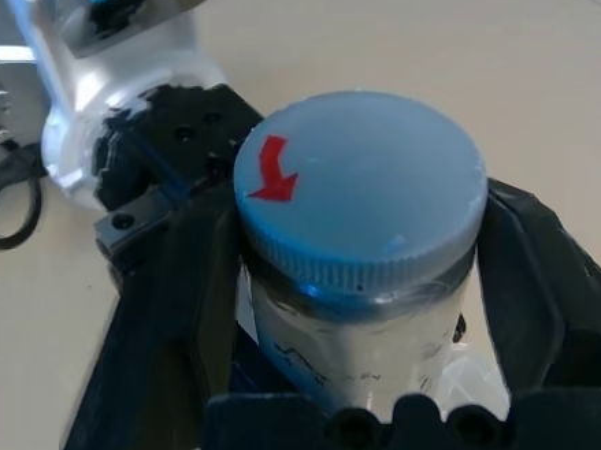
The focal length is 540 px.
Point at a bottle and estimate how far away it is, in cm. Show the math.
Pixel: (359, 186)
Edges: (245, 229), (467, 276)
Size in the image = sqrt((467 - 245)^2 + (276 - 229)^2) = 227 px
Physical size: about 5.0 cm
Depth = focal length * physical size / size in the image = 540 * 5.0 / 227 = 11.9 cm
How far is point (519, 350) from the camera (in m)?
0.095
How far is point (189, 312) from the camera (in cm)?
8.5
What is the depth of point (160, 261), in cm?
9.5
